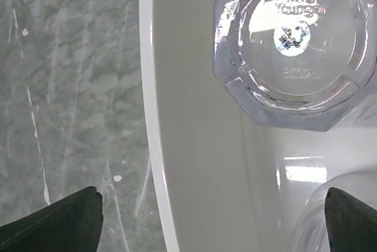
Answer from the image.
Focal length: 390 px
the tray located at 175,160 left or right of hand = left
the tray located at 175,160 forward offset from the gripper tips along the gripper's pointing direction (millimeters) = 33
